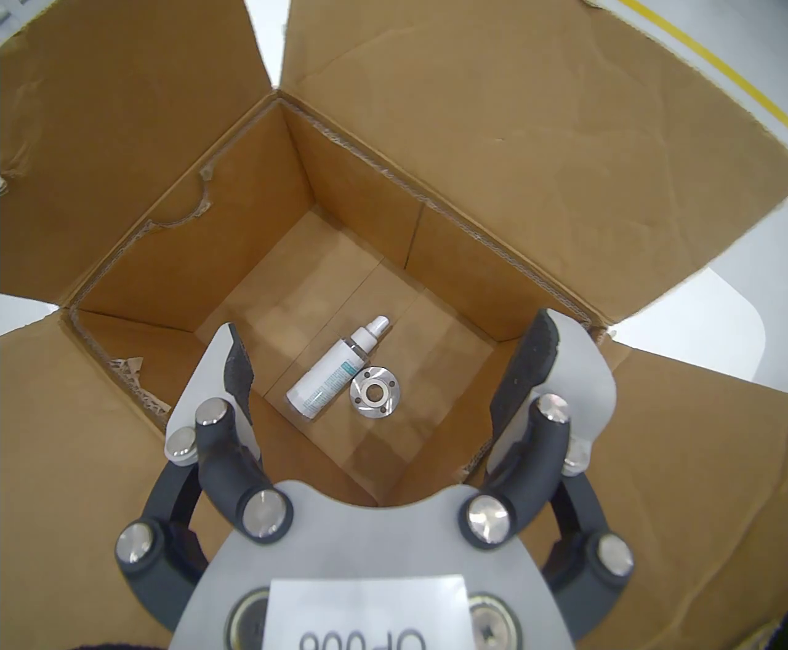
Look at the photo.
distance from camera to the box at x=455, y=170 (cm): 18.6
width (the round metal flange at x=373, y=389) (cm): 5.4
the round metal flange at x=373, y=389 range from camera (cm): 32.6
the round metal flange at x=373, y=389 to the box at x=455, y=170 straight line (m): 0.231
